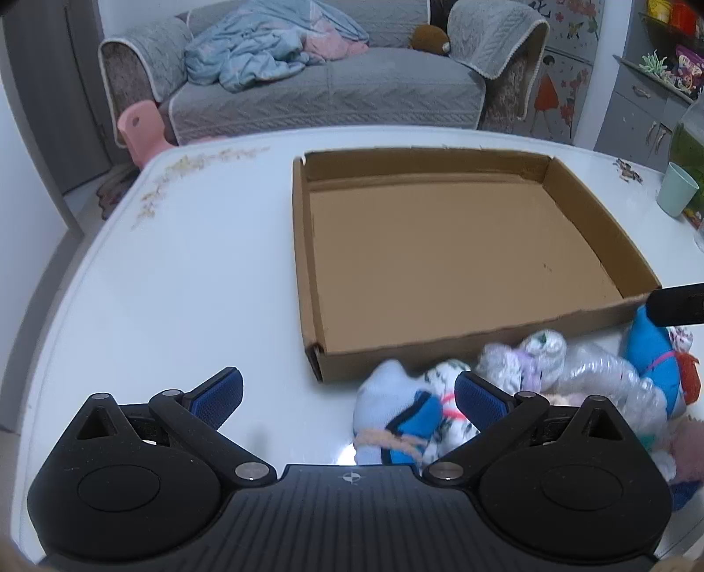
**Question:** Check the photo: how much farther is point column 130, row 177 than the small white crosshair symbol at column 351, row 476, in mm?
**Answer:** 1268 millimetres

**Question:** Pick the nearer of point column 84, row 166 and point column 238, row 162.
**Answer:** Point column 238, row 162

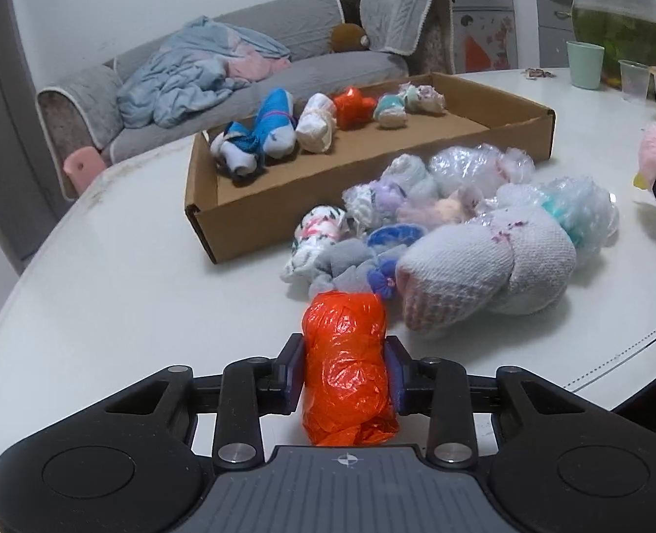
**Question:** Check the photo: how much farther is point column 382, row 119 than the cardboard tray at column 309, row 188, in mm?
**Answer:** 142 millimetres

**Question:** Pick the nearer of point column 211, row 73 and point column 500, row 54.
**Answer:** Point column 211, row 73

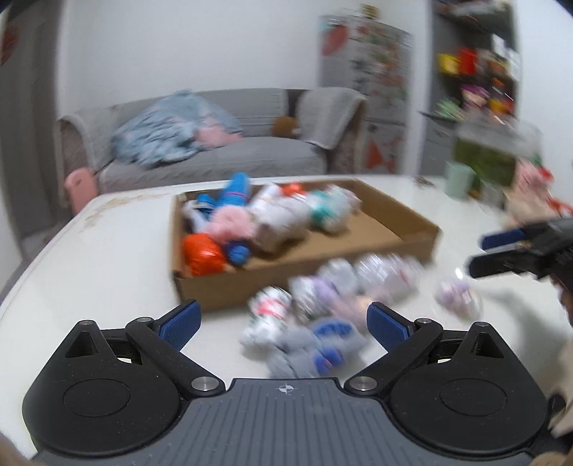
**Question:** Pick the nearer of the shallow cardboard box at column 405, row 229 and the mint green cup at column 458, row 183.
**Answer:** The shallow cardboard box

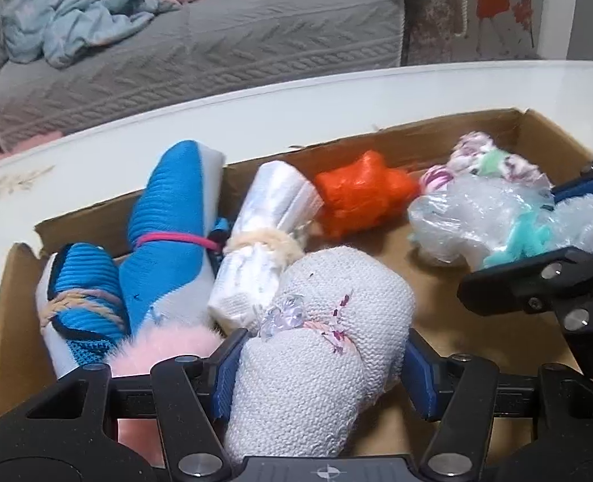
**Question:** Pick the nearer of point column 181, row 92 and the cardboard box at column 545, row 329.
**Answer:** The cardboard box at column 545, row 329

